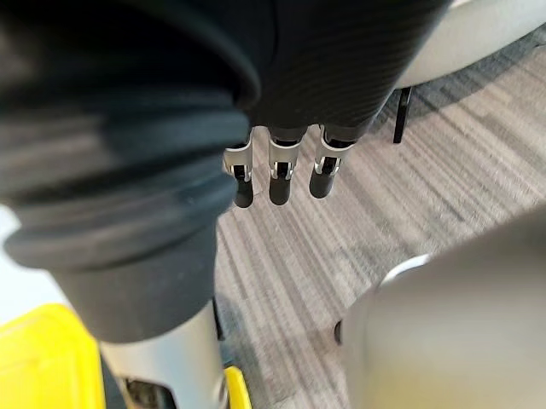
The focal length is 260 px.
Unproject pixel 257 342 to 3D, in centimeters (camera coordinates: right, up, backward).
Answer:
(-1.8, -28.9, -59.4)

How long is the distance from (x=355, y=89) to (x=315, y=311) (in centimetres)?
56.4

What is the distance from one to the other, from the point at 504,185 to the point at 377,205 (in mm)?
239

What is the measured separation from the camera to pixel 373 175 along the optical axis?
629mm

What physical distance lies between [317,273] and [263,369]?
0.789 ft

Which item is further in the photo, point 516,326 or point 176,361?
point 516,326

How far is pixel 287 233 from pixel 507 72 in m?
0.635

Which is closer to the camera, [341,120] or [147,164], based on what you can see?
[147,164]

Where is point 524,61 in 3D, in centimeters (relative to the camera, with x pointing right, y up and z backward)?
(59.6, 35.5, -57.9)

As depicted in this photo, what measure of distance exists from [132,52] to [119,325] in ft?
0.164

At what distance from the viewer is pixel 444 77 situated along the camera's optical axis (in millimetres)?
642

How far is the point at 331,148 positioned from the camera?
0.449 ft

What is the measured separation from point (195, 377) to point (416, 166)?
26.15 inches

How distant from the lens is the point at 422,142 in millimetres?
610

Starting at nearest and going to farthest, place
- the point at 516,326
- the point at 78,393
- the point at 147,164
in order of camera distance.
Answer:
the point at 147,164 → the point at 516,326 → the point at 78,393

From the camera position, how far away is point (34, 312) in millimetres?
286

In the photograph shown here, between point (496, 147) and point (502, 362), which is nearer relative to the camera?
point (502, 362)

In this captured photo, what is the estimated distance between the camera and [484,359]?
8.4cm

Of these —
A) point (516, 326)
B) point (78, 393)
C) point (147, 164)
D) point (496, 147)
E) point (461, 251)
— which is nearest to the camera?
point (147, 164)

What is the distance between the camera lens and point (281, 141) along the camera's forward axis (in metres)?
0.132

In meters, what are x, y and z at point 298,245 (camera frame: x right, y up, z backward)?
(0.081, -0.074, -0.638)

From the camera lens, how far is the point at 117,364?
5.8 centimetres

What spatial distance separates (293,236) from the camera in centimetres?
65.2
